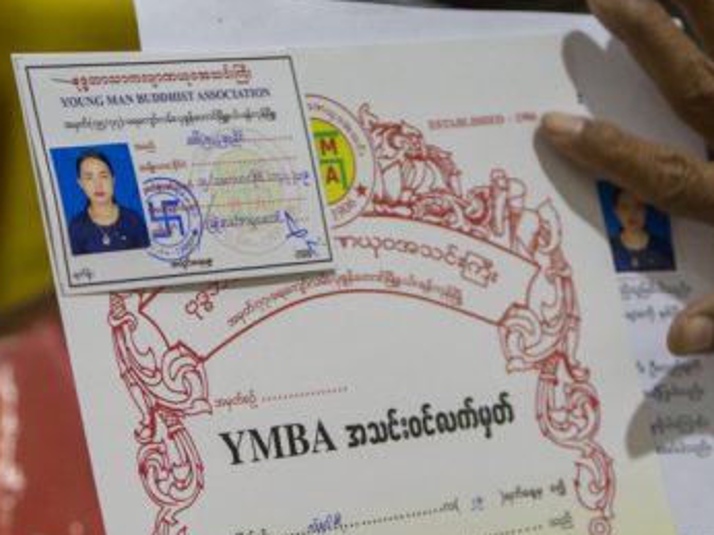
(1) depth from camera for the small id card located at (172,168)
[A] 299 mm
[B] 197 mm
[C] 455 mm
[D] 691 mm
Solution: D
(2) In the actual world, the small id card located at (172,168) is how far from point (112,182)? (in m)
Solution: 0.019 m
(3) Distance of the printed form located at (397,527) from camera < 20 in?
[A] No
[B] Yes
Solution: A
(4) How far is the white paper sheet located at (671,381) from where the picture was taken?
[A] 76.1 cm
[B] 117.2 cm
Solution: A
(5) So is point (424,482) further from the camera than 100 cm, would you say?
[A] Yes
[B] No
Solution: B
